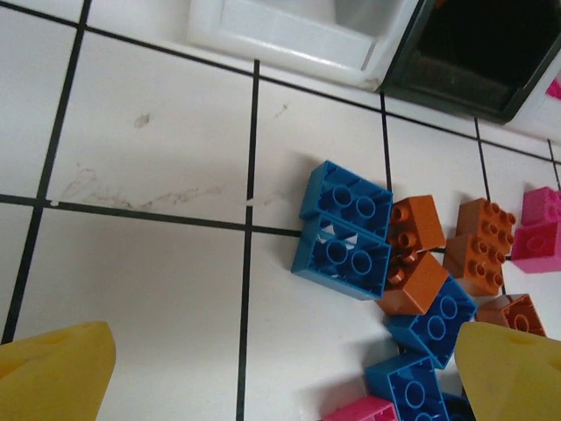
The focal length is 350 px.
If pixel rows were numbered from the bottom of the photo upward, which of the blue lego at x=429, y=333 or the pink lego at x=536, y=249 would sit on a lower-numbered row?
=> the blue lego
To keep clear of the pink lego at x=536, y=249, which way should the gripper head, left or right, from the camera's view?
=> left
After swapping the positions of the pink lego at x=536, y=249 and the blue lego at x=429, y=333 in an editor, which side of the pink lego at x=536, y=249 is the blue lego at x=429, y=333 on, left or right?
=> right
